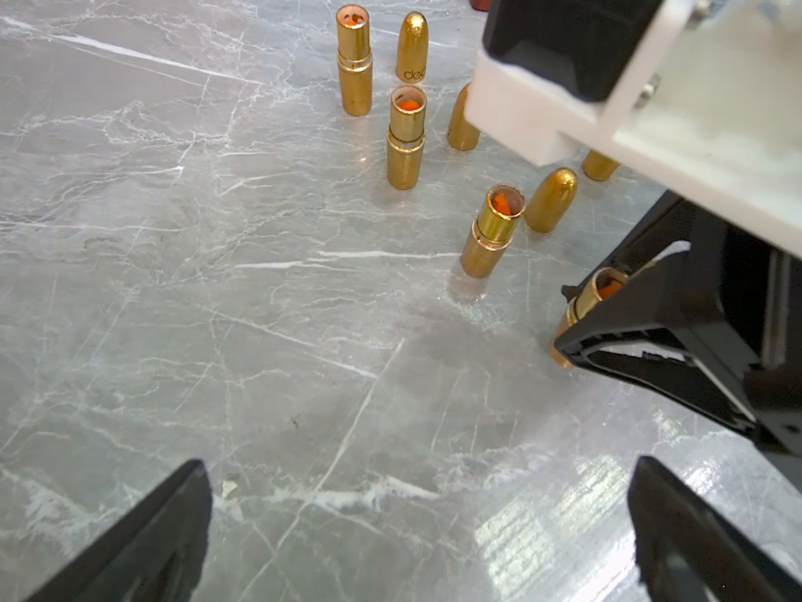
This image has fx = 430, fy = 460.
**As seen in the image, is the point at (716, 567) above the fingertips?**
no

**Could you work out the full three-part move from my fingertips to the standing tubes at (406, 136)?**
0.8 centimetres left; 3.5 centimetres up; 14.1 centimetres forward

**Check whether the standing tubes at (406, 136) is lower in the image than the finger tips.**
no

